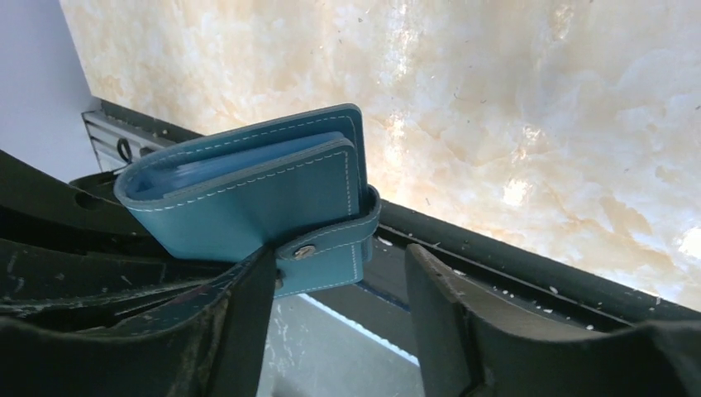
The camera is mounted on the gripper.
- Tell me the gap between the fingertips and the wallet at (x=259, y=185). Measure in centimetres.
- 5.3 centimetres from the fingertips.
